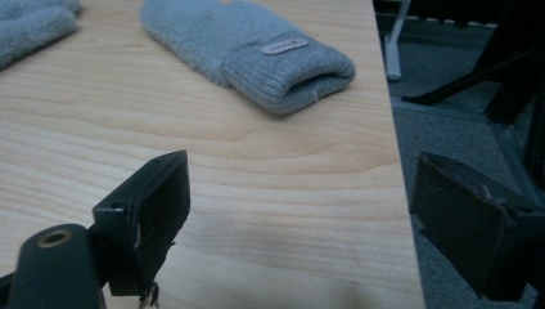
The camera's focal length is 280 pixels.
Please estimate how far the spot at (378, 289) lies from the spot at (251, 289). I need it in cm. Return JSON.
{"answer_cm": 5.4}

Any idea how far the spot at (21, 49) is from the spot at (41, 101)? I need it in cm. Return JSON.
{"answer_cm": 7.8}

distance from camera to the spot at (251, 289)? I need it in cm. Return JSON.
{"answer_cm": 11.6}

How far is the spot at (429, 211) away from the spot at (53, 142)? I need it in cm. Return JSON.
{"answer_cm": 20.6}

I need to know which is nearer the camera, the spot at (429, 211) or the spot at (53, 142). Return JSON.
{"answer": "spot at (429, 211)"}

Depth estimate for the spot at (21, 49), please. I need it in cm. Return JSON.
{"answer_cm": 23.7}

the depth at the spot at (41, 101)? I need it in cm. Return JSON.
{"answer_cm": 20.1}

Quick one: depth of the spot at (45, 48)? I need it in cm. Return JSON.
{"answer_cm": 25.6}

